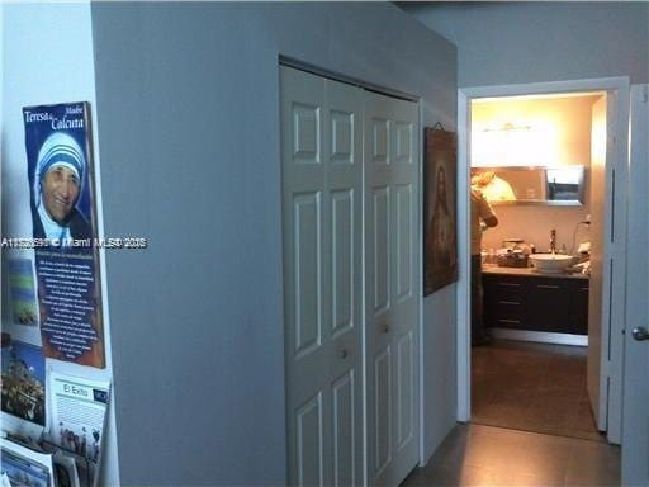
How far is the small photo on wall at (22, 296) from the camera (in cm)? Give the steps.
Opposite edges: (19, 258), (25, 325)
True span ≈ 16.9 cm
Apparent span = √((25 - 19)² + (325 - 258)²) = 67 px
Focal length ≈ 620 px
Depth = focal length · true span / apparent span = 620 · 16.9 / 67 = 156.4 cm
